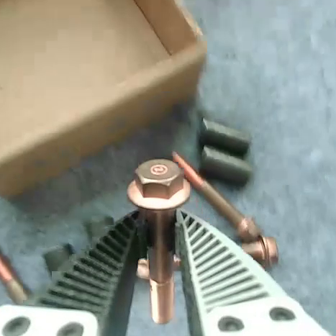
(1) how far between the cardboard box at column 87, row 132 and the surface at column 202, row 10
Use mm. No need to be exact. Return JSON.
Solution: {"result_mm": 147}
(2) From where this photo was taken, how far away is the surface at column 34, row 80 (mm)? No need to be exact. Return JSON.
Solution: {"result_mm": 238}
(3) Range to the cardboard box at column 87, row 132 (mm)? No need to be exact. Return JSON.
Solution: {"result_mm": 189}
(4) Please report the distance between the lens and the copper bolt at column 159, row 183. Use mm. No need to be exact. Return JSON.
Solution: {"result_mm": 106}
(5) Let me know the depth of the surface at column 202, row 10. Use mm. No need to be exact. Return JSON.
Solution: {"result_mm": 259}
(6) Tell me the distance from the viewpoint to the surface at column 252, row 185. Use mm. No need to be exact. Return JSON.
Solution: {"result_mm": 229}
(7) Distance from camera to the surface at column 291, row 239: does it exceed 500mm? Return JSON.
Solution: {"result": false}
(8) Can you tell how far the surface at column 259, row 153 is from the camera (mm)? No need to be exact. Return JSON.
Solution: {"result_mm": 235}
